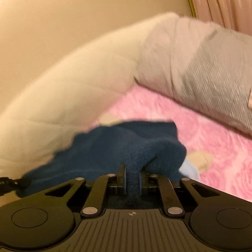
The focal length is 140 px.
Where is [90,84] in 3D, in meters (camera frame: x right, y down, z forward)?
(-0.147, -0.170, 0.559)

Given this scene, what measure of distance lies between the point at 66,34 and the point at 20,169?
0.68 meters

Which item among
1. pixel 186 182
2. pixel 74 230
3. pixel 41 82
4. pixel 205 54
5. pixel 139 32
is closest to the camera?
pixel 74 230

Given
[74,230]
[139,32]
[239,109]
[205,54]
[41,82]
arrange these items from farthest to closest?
[139,32], [41,82], [205,54], [239,109], [74,230]

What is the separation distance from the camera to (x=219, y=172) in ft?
0.98

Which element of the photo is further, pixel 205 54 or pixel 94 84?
pixel 94 84

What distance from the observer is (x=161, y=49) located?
0.51m

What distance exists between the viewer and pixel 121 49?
608 mm

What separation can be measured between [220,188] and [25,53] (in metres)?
0.90

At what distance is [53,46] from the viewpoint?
572 mm

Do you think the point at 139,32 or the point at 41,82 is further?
the point at 139,32

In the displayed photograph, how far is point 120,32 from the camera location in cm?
63.2

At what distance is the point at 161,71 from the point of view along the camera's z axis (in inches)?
19.91

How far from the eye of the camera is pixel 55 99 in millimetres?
500

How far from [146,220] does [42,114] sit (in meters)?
0.55

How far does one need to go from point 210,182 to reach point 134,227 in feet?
1.11

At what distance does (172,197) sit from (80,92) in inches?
21.59

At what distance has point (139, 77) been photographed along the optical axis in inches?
24.83

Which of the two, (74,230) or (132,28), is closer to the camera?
(74,230)

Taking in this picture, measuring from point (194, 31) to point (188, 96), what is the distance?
32.4 centimetres

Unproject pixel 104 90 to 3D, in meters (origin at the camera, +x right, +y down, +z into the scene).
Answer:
(-0.093, -0.152, 0.602)

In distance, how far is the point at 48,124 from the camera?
0.50m

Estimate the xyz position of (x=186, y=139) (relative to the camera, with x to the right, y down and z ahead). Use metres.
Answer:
(0.180, 0.039, 0.403)
